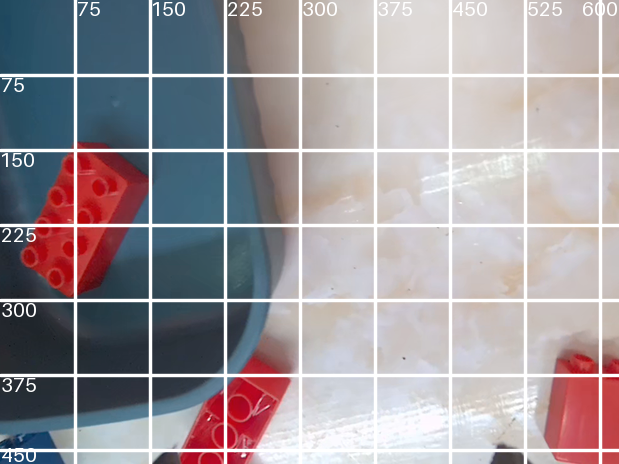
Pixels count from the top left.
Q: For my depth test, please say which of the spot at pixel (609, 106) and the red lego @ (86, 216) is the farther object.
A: the red lego @ (86, 216)
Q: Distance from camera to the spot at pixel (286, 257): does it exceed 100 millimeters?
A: yep
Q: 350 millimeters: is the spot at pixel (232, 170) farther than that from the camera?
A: nope
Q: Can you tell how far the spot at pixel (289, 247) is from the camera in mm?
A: around 206 millimeters
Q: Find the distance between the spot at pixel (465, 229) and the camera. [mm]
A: around 188 millimeters
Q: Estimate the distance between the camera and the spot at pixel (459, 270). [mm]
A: around 191 millimeters
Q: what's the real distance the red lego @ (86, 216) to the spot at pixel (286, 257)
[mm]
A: around 94 millimeters
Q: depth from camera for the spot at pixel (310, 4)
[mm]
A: around 189 millimeters
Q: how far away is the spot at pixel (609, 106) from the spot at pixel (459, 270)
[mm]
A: around 90 millimeters
